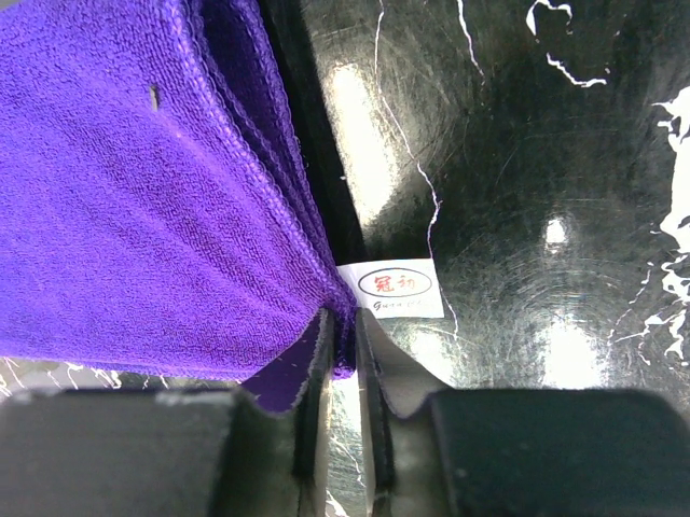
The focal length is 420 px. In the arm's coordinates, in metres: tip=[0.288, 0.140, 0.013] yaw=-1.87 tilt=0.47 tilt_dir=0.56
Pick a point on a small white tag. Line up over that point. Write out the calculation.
Small white tag: at (394, 288)
Where the gripper would land: (344, 318)
Gap right in the picture ≈ 0.016 m
Gap up in the picture ≈ 0.013 m
Picture right, in the arm's axes = (cos(yaw), sin(yaw)) = (cos(-1.87), sin(-1.87)) = (-0.295, -0.956)
Picture up, in the arm's axes = (-sin(yaw), cos(yaw)) = (0.956, -0.295)
Move = gap right × picture right + gap up × picture up = 0.016 × (-0.295, -0.956) + 0.013 × (0.956, -0.295) = (0.008, -0.019) m
New position = tip + move = (0.288, 0.140) + (0.008, -0.019) = (0.296, 0.121) m
Distance to move = √(0.008² + (-0.019)²) = 0.021 m
Lined up before moving (within 0.02 m)? 0.021 ≥ 0.02, so no
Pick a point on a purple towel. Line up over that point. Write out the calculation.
Purple towel: at (164, 247)
Where the gripper would land: (344, 318)
Gap right in the picture ≈ -0.066 m
Gap up in the picture ≈ 0.020 m
Picture right, in the arm's axes = (cos(yaw), sin(yaw)) = (cos(-1.87), sin(-1.87)) = (-0.295, -0.956)
Picture up, in the arm's axes = (-sin(yaw), cos(yaw)) = (0.956, -0.295)
Move = gap right × picture right + gap up × picture up = -0.066 × (-0.295, -0.956) + 0.020 × (0.956, -0.295) = (0.039, 0.057) m
New position = tip + move = (0.288, 0.140) + (0.039, 0.057) = (0.327, 0.197) m
Distance to move = √(0.039² + 0.057²) = 0.069 m
Lined up before moving (within 0.02 m)? 0.069 ≥ 0.02, so no
